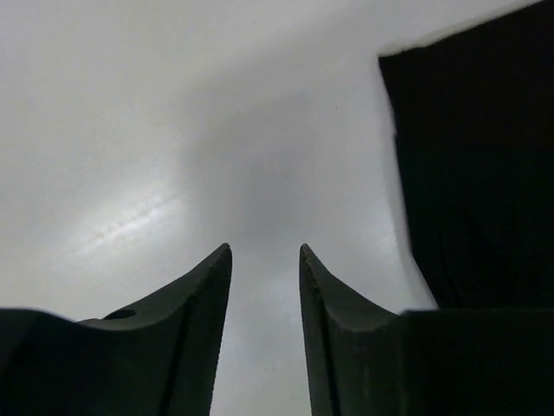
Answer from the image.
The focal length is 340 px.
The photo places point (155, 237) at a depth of 24.9 cm.
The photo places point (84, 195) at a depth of 23.6 cm.
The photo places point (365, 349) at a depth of 4.4 cm.
